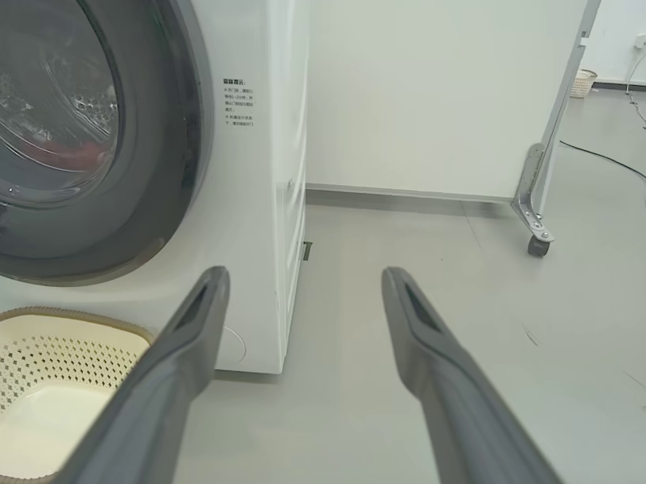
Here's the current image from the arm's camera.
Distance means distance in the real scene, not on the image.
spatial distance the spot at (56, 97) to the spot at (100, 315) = 282 mm
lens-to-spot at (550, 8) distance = 762 mm
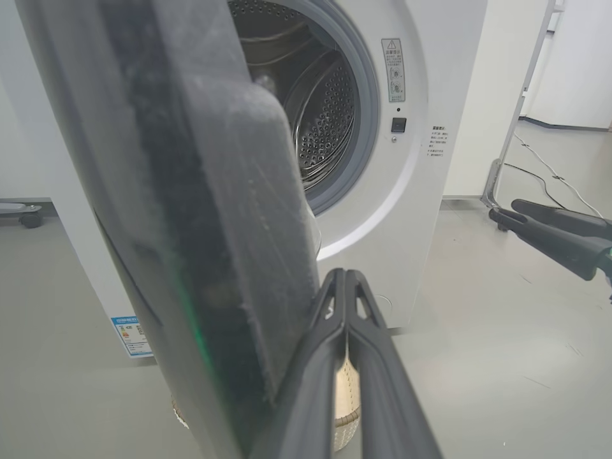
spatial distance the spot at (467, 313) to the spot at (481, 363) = 138 mm
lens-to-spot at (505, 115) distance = 943 mm
